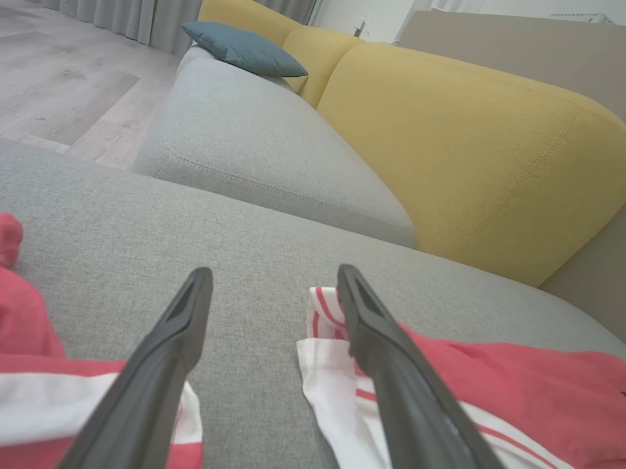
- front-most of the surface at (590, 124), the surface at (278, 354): surface at (278, 354)
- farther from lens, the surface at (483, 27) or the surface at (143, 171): surface at (483, 27)
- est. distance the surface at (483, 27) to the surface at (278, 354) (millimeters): 1431
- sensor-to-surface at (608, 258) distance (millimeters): 714
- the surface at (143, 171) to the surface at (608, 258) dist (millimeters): 930
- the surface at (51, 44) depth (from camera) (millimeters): 1733
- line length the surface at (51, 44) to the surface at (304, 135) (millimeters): 2055
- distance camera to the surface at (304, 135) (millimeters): 752
